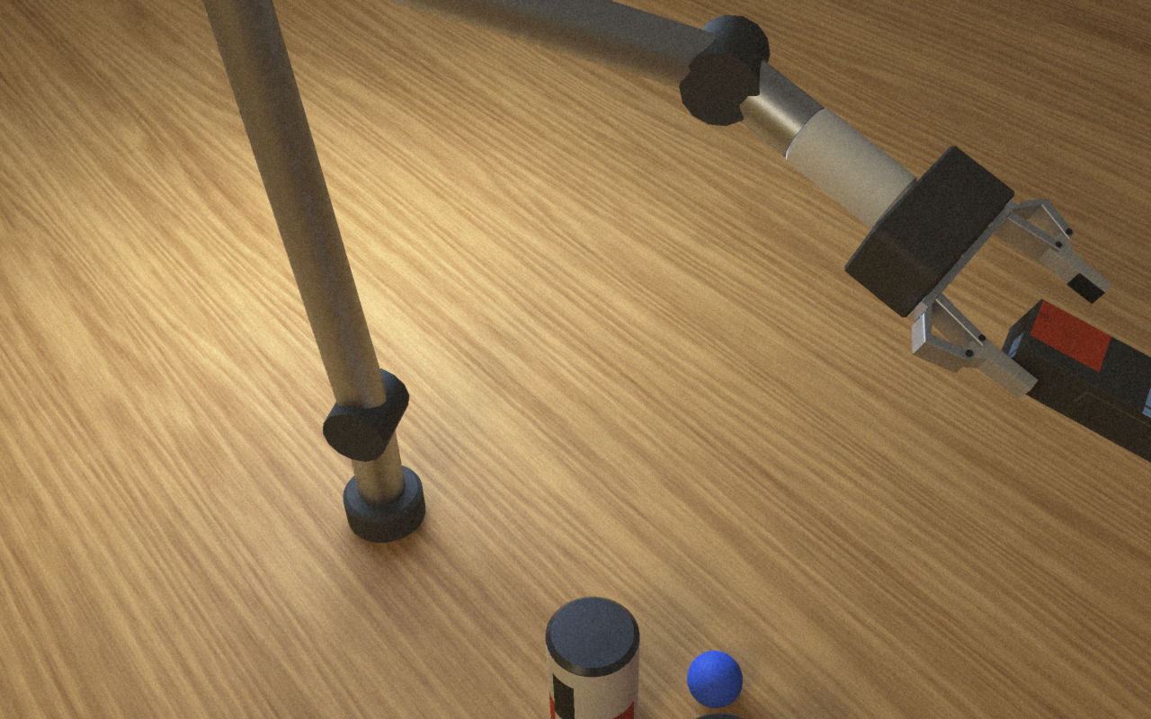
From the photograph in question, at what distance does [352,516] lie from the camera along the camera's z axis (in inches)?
39.02

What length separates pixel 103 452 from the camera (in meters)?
1.097

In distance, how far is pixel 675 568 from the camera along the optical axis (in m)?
0.978

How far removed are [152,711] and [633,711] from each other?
37.9cm

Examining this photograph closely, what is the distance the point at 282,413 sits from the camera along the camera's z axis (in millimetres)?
1132

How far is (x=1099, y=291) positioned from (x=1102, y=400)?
8.5cm

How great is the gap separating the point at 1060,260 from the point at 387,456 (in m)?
0.544

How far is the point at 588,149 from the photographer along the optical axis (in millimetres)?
1493

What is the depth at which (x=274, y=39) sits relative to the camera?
720 mm

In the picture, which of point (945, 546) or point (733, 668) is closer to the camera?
point (733, 668)

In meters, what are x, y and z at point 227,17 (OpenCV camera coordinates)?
(-0.215, -0.211, 0.698)

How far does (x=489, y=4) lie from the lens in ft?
2.329

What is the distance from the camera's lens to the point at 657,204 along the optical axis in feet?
4.573

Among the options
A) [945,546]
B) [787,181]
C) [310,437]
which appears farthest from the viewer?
[787,181]

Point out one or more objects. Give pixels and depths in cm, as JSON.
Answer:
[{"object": "can", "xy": [593, 661], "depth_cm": 77.0}]

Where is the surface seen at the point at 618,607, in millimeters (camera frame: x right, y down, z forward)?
(30, 176, 802)

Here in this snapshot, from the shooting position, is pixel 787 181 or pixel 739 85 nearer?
pixel 739 85
